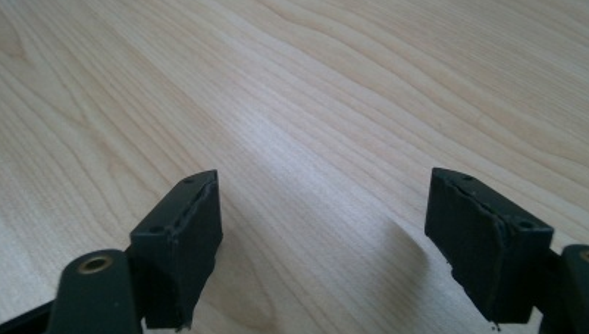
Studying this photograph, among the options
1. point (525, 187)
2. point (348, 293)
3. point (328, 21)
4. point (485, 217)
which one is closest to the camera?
point (485, 217)

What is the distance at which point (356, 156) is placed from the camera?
0.127m

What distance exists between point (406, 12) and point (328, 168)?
11.4cm

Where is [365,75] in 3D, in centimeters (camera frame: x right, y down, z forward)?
(3.3, -4.3, 15.0)

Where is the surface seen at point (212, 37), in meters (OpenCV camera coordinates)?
(-0.040, -0.063, 0.156)

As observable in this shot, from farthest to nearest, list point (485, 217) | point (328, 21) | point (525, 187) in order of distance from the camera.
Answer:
point (328, 21) → point (525, 187) → point (485, 217)

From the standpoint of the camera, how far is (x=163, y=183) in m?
0.116

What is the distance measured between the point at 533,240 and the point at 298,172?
0.250ft

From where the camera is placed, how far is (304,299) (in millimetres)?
99

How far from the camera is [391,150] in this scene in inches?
5.09

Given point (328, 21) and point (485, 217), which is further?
point (328, 21)

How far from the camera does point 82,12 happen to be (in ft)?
0.523

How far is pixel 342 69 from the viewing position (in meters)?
0.151

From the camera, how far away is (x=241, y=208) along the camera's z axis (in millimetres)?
113

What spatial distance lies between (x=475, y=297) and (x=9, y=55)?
0.197m

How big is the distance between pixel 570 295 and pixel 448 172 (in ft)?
0.123

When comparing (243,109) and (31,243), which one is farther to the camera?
(243,109)

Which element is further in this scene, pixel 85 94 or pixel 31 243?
pixel 85 94

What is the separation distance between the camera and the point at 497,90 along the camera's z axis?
5.92 inches

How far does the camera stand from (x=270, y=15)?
0.550ft

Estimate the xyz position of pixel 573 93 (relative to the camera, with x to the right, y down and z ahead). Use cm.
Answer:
(13.6, -3.6, 15.3)

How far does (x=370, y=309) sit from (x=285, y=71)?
0.105 metres

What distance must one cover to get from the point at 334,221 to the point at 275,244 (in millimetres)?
22
